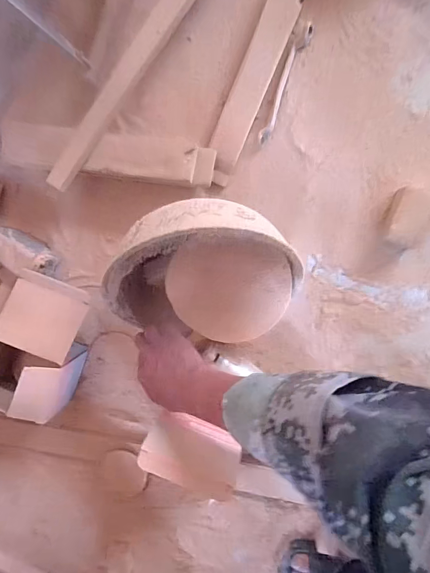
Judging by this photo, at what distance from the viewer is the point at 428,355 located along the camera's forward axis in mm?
628

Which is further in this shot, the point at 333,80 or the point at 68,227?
the point at 68,227

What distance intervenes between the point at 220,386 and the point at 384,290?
0.351m

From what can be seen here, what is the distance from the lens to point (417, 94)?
1.906ft

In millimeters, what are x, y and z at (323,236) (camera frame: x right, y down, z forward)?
(179, -83, 617)

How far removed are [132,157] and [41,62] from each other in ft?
0.760

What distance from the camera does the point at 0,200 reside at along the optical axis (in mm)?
666

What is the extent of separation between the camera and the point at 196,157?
1.896 ft

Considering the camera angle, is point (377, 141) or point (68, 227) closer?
point (377, 141)

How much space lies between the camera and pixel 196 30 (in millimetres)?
601

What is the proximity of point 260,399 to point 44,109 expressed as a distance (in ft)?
2.013

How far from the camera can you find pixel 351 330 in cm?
63.5

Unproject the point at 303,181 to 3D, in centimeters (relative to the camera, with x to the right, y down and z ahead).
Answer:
(14.4, -17.2, 61.2)

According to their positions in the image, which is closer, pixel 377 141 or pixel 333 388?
pixel 333 388

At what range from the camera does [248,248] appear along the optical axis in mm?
508

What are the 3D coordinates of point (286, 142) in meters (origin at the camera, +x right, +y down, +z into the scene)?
(0.117, -0.234, 0.606)

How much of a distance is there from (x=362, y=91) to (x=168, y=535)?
2.819ft

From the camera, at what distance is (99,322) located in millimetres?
666

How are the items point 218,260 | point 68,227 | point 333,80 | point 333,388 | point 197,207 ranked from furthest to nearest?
point 68,227 > point 333,80 > point 218,260 > point 197,207 > point 333,388

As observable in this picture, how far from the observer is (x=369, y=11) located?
57.0cm

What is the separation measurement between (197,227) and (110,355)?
1.227ft

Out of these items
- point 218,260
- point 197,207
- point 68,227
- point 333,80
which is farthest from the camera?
point 68,227

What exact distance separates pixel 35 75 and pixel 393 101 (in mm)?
578
